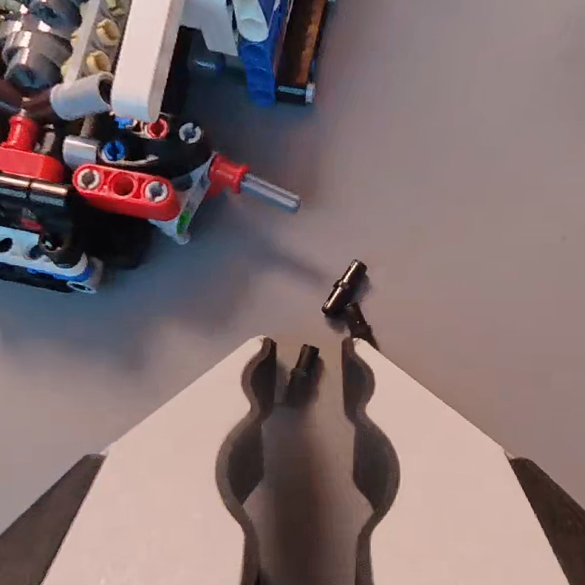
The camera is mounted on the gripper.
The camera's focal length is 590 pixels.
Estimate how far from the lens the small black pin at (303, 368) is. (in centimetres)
15.2 centimetres
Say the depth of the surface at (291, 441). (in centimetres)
14.9 centimetres
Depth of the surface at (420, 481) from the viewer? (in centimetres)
8.6 centimetres
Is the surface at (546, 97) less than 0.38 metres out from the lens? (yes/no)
yes
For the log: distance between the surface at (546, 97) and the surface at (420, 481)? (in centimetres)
13.4 centimetres
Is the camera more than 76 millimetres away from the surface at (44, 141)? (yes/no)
yes
